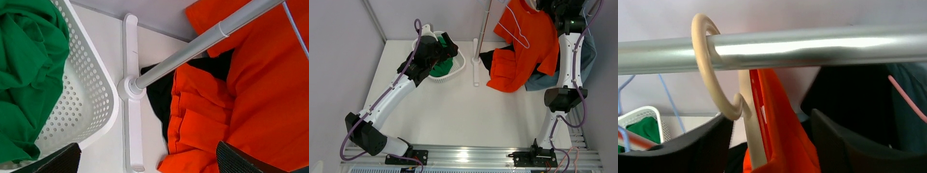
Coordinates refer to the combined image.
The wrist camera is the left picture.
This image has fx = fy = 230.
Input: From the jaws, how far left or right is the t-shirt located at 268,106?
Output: right: 25.2 cm
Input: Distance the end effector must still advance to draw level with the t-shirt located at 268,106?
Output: around 25.2 cm
